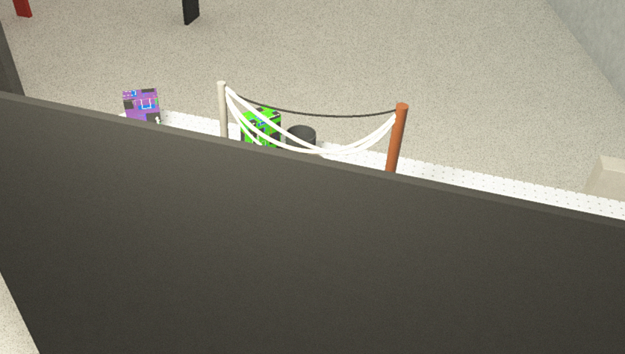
**Pixel [457, 292] or pixel [110, 334], which one's closer?**
Pixel [457, 292]

**What's the distance between pixel [246, 121] and pixel [266, 131]?**
39.5 cm

**So is pixel [246, 121] further from the camera than 260 cm, would you say?**
No

